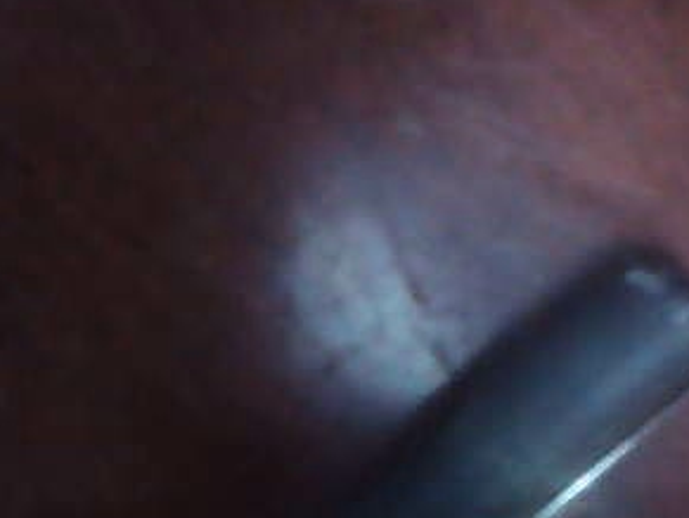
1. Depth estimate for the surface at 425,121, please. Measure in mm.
104
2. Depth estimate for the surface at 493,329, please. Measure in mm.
107
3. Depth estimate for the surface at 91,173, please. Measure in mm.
102
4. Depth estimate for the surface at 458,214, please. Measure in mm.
106
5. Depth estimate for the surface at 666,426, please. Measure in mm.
110
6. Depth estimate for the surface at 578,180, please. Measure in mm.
106
